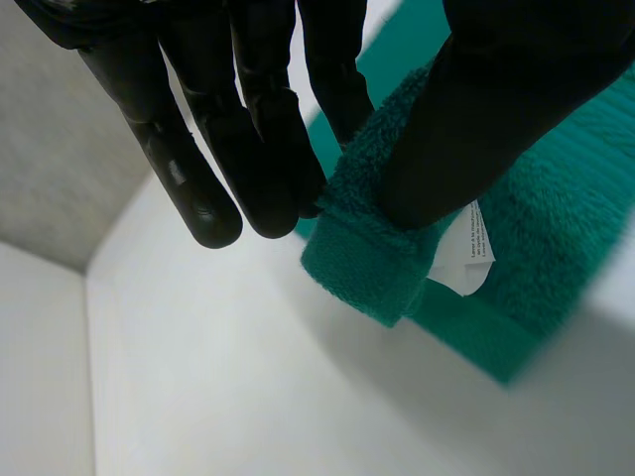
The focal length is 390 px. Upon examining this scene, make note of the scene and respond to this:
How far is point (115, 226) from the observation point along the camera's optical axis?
0.646m

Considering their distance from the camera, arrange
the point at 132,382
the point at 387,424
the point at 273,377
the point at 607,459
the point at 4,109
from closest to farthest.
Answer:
the point at 607,459 < the point at 387,424 < the point at 273,377 < the point at 132,382 < the point at 4,109

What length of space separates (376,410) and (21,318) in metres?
0.447

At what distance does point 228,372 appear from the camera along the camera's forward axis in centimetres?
31.3

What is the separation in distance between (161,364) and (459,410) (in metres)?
0.288

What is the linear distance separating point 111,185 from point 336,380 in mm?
549

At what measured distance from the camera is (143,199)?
2.036 feet

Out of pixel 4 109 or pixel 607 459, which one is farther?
pixel 4 109

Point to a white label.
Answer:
[465, 260]

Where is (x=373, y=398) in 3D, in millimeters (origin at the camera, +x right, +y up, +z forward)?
(32, -92, 228)

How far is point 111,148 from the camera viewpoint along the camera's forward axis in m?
0.611

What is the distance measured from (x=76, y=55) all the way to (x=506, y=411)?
66.0 cm

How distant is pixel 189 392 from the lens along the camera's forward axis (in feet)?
1.098

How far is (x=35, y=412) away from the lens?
0.365 meters

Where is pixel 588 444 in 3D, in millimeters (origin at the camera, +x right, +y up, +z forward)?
(114, -86, 162)

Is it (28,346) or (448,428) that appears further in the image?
(28,346)

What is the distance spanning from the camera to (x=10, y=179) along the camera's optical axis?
0.563 metres

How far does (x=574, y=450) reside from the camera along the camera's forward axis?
6.47 inches
